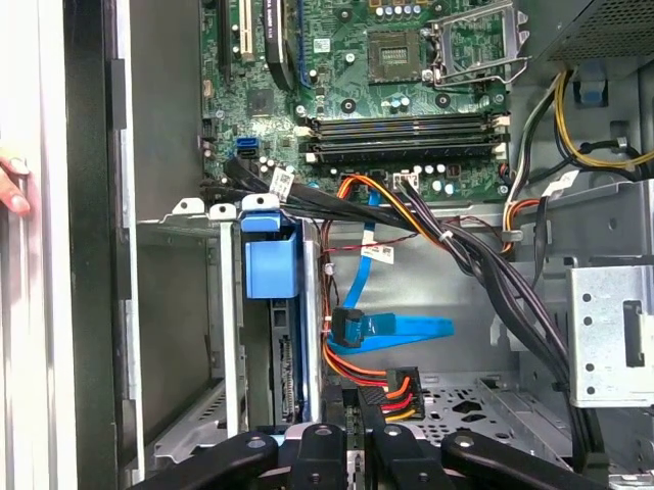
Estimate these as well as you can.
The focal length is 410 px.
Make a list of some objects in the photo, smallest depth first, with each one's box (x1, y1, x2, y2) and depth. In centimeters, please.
- silver metal bracket: [567, 265, 654, 407], 17.2 cm
- blue plastic latch: [241, 212, 282, 233], 18.1 cm
- silver metal bracket: [242, 194, 280, 212], 18.5 cm
- blue plastic latch: [245, 233, 299, 299], 18.5 cm
- silver metal bracket: [139, 197, 238, 238], 19.5 cm
- silver metal bracket: [154, 383, 227, 463], 22.0 cm
- black cable bundle: [403, 185, 604, 473], 22.1 cm
- black cable bundle: [223, 157, 413, 231], 26.2 cm
- yellow cable: [555, 76, 654, 168], 29.7 cm
- black memory slot: [314, 143, 497, 165], 30.6 cm
- black memory slot: [312, 114, 488, 132], 30.9 cm
- black memory slot: [316, 126, 487, 141], 31.2 cm
- silver metal bracket: [429, 0, 529, 89], 31.6 cm
- black memory slot: [217, 0, 232, 85], 32.3 cm
- green motherboard: [201, 0, 507, 202], 32.4 cm

